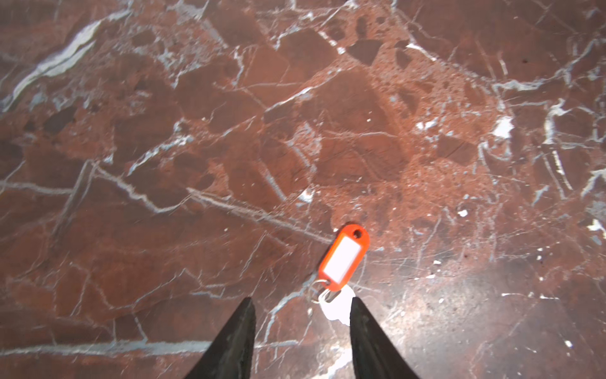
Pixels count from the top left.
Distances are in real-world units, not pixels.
Going straight from the spot at pixel (211, 153) to the spot at pixel (292, 231) covers 8.6 cm.
Relative to the camera, the spot at pixel (292, 231) sits at a depth of 16.2 cm.
As the crow flies, the spot at pixel (113, 180) to the spot at pixel (508, 262) is 31.1 cm.
A straight line from the spot at pixel (395, 335) to the spot at pixel (418, 254) would be 5.8 cm long.
